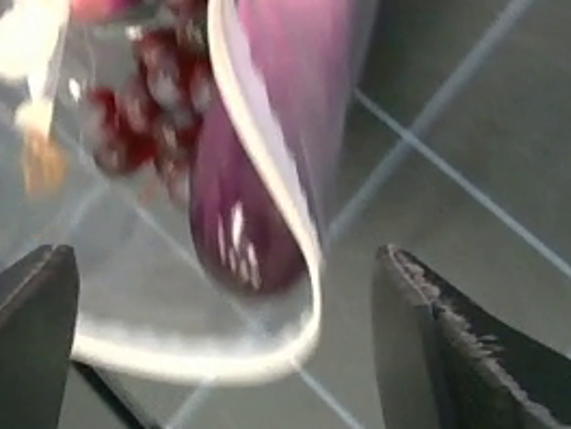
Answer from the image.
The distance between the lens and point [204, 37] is 12 in.
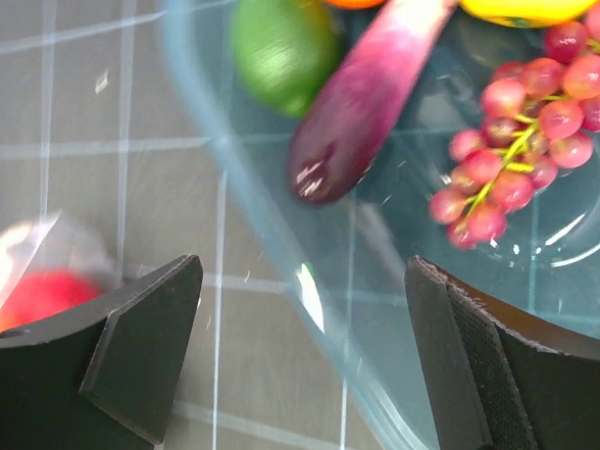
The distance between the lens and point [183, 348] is 5 in.
